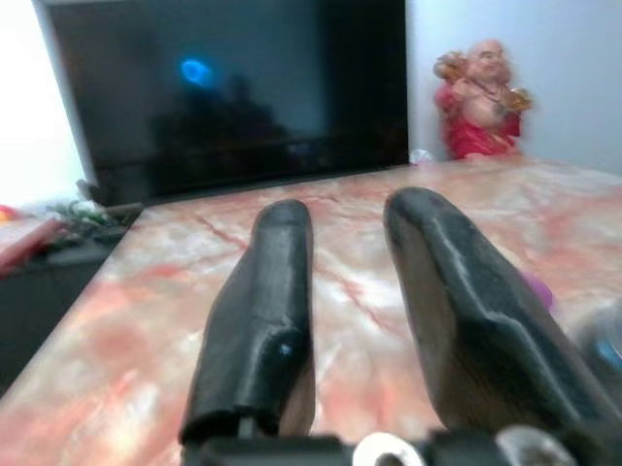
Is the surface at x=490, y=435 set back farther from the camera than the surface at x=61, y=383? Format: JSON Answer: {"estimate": false}
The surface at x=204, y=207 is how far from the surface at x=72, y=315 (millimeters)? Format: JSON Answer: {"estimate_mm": 416}
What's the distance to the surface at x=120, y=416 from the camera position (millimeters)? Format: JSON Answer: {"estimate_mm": 278}
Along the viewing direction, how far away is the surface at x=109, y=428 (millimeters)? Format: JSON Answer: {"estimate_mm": 269}
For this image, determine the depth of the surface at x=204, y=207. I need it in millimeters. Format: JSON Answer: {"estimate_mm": 821}
